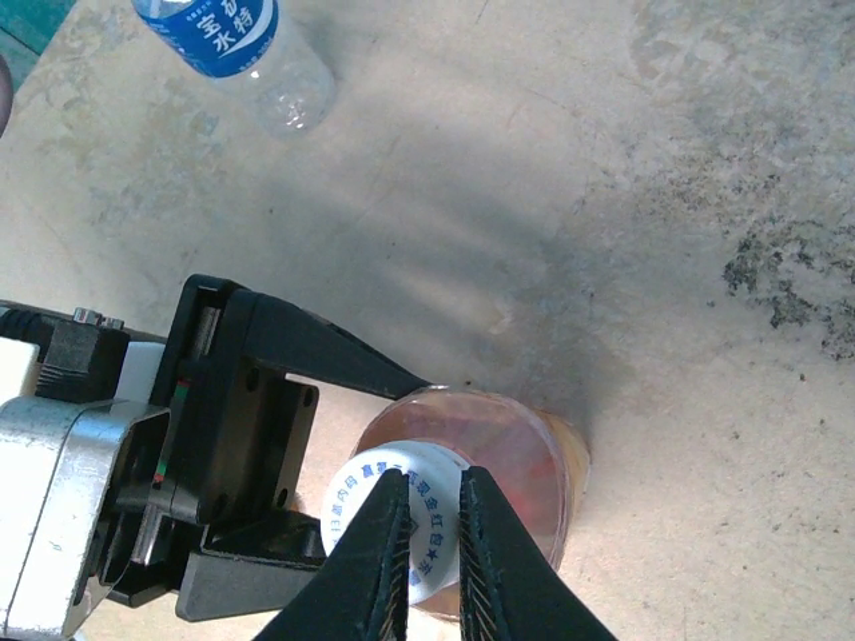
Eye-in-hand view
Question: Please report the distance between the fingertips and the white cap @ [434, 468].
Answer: 0.5 cm.

